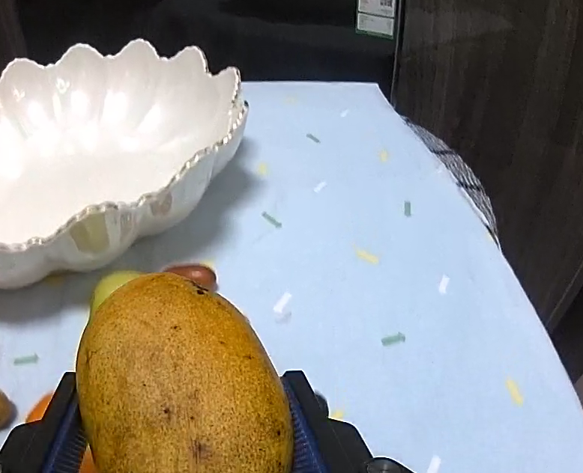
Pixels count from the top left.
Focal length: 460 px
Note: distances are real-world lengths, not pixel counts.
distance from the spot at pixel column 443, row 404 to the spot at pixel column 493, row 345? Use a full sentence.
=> Between the spot at pixel column 443, row 404 and the spot at pixel column 493, row 345, the distance is 4.9 centimetres.
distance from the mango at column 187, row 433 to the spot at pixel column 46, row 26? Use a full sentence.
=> Between the mango at column 187, row 433 and the spot at pixel column 46, row 26, the distance is 73.6 centimetres.
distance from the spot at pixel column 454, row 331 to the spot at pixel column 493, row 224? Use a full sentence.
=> Between the spot at pixel column 454, row 331 and the spot at pixel column 493, row 224, the distance is 12.1 centimetres.
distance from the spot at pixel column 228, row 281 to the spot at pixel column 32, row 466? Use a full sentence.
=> Between the spot at pixel column 228, row 281 and the spot at pixel column 32, row 466, the distance is 19.5 centimetres.
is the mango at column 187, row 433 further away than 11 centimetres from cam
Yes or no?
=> no
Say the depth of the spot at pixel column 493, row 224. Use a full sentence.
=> The photo places the spot at pixel column 493, row 224 at a depth of 32.2 centimetres.
